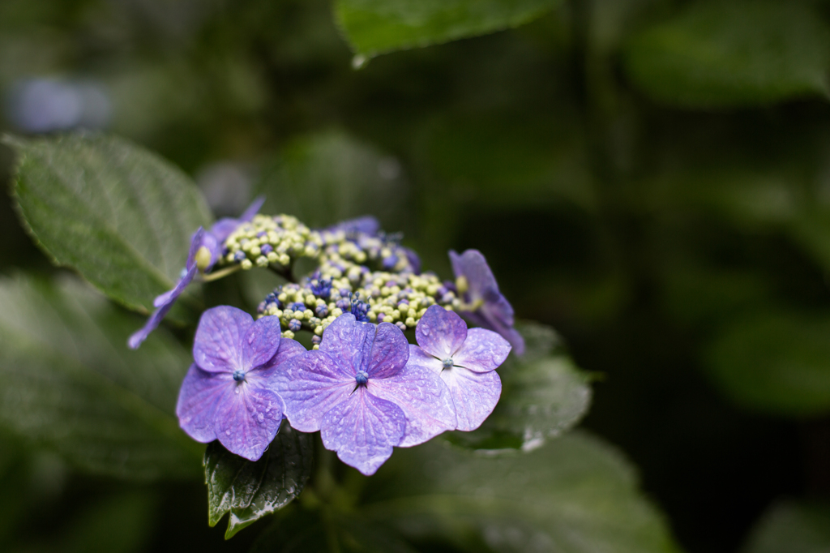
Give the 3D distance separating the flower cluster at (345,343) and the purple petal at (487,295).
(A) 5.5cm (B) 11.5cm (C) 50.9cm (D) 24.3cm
A
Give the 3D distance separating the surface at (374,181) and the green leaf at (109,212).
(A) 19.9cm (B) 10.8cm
B
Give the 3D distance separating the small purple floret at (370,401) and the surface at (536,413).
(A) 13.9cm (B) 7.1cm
B
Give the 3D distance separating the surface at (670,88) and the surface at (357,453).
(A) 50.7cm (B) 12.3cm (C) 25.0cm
C
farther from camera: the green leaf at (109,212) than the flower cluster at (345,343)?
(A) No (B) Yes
B
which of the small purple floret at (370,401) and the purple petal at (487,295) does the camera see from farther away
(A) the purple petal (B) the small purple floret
A
